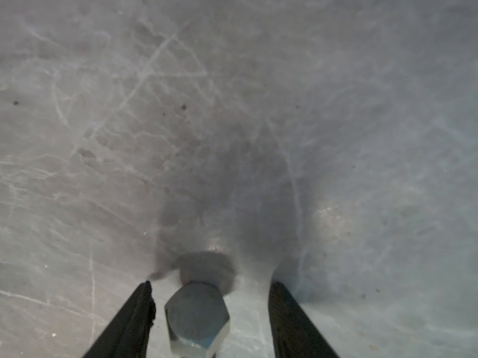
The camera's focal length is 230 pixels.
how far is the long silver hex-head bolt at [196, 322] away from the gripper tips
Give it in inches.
0.4 in

